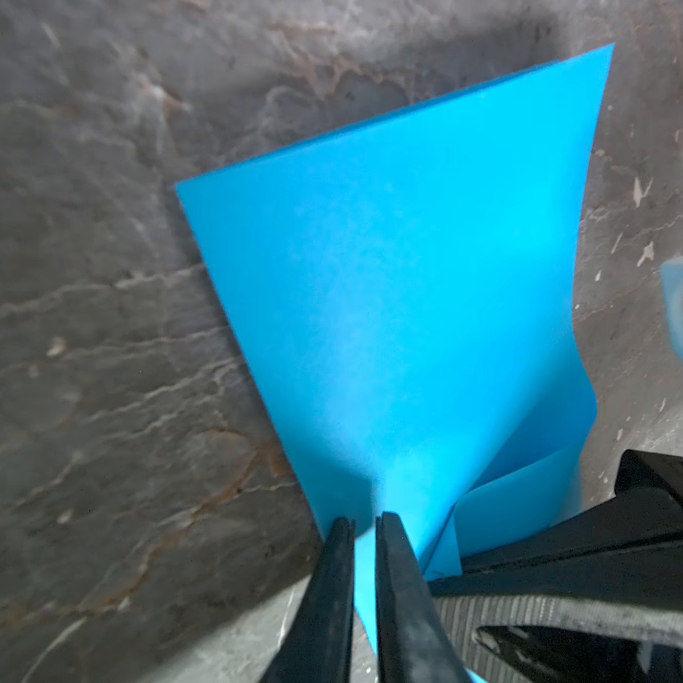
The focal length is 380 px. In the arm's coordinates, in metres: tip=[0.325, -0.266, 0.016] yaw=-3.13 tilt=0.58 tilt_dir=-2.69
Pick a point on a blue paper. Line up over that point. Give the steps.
Blue paper: pixel (387, 243)
Going straight down, the gripper lands at: (357, 537)
Offset right in the picture ≈ 0.005 m
Offset up in the picture ≈ 0.068 m
Picture right, in the arm's axes = (cos(yaw), sin(yaw)) = (cos(-3.13), sin(-3.13)) = (-1.000, -0.012)
Picture up, in the arm's axes = (-sin(yaw), cos(yaw)) = (0.012, -1.000)
Move = offset right × picture right + offset up × picture up = 0.005 × (-1.000, -0.012) + 0.068 × (0.012, -1.000) = (-0.004, -0.068) m
New position = tip + move = (0.325, -0.266) + (-0.004, -0.068) = (0.321, -0.334) m
Length of the move = √((-0.004)² + (-0.068)²) = 0.068 m
Already lined up (within 0.02 m)? 0.068 ≥ 0.02, so no
